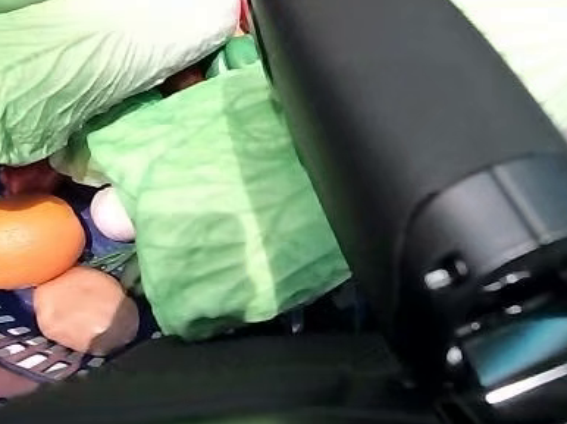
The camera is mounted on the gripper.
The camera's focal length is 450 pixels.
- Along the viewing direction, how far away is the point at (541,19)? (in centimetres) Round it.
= 11
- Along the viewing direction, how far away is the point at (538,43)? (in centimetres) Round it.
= 11
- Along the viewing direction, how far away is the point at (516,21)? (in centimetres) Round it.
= 11
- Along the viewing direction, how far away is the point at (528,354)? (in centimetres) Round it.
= 5
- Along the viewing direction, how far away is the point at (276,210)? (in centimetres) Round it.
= 12
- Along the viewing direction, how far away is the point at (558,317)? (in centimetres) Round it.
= 5
